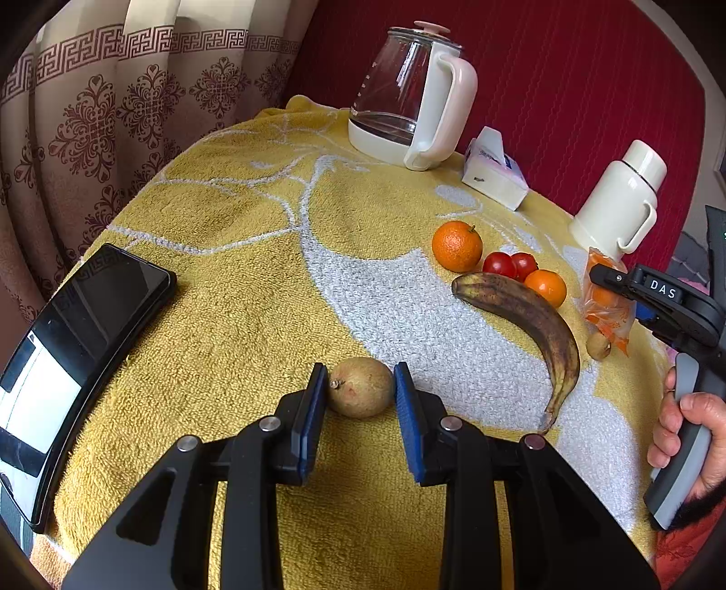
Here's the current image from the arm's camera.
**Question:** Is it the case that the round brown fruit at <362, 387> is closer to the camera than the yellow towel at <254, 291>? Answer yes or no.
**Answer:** yes

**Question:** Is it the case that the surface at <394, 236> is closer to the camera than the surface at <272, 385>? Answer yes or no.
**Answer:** no

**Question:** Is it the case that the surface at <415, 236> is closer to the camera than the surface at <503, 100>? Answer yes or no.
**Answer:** yes

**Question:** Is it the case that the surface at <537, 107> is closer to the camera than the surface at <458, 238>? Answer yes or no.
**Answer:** no

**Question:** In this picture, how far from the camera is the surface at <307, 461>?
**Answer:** 6.7 centimetres

